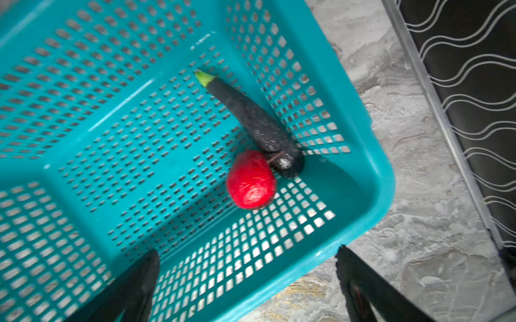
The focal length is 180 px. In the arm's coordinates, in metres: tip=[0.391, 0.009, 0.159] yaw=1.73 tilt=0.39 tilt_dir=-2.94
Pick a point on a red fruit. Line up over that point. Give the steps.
Red fruit: pixel (251, 180)
Going straight down, the gripper lands at: (248, 201)
Offset right in the picture ≈ 0.002 m
Offset up in the picture ≈ 0.021 m
Picture right, in the arm's axes = (cos(yaw), sin(yaw)) = (cos(1.73), sin(1.73)) = (-0.159, 0.987)
Picture up, in the arm's axes = (-sin(yaw), cos(yaw)) = (-0.987, -0.159)
Move = offset right × picture right + offset up × picture up = 0.002 × (-0.159, 0.987) + 0.021 × (-0.987, -0.159) = (-0.021, -0.001) m
New position = tip + move = (0.391, 0.009) + (-0.021, -0.001) = (0.370, 0.008) m
Length of the move = √((-0.021)² + (-0.001)²) = 0.021 m
Lined up before moving (within 0.02 m)? 0.021 ≥ 0.02, so no
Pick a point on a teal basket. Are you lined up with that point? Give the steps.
Teal basket: pixel (121, 144)
Going straight down, the gripper lands at: (248, 201)
Offset right in the picture ≈ -0.164 m
Offset up in the picture ≈ 0.054 m
Picture right, in the arm's axes = (cos(yaw), sin(yaw)) = (cos(1.73), sin(1.73)) = (-0.159, 0.987)
Picture up, in the arm's axes = (-sin(yaw), cos(yaw)) = (-0.987, -0.159)
Move = offset right × picture right + offset up × picture up = -0.164 × (-0.159, 0.987) + 0.054 × (-0.987, -0.159) = (-0.027, -0.170) m
New position = tip + move = (0.391, 0.009) + (-0.027, -0.170) = (0.364, -0.161) m
Length of the move = √((-0.027)² + (-0.170)²) = 0.172 m
Lined up (within 0.02 m)? 0.172 ≥ 0.02, so no
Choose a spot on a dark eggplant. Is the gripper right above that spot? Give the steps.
Dark eggplant: pixel (267, 133)
Going straight down, the gripper lands at: (248, 201)
Offset right in the picture ≈ 0.021 m
Offset up in the picture ≈ 0.066 m
Picture right, in the arm's axes = (cos(yaw), sin(yaw)) = (cos(1.73), sin(1.73)) = (-0.159, 0.987)
Picture up, in the arm's axes = (-sin(yaw), cos(yaw)) = (-0.987, -0.159)
Move = offset right × picture right + offset up × picture up = 0.021 × (-0.159, 0.987) + 0.066 × (-0.987, -0.159) = (-0.068, 0.010) m
New position = tip + move = (0.391, 0.009) + (-0.068, 0.010) = (0.323, 0.019) m
Length of the move = √((-0.068)² + 0.010²) = 0.069 m
Lined up (within 0.02 m)? 0.069 ≥ 0.02, so no
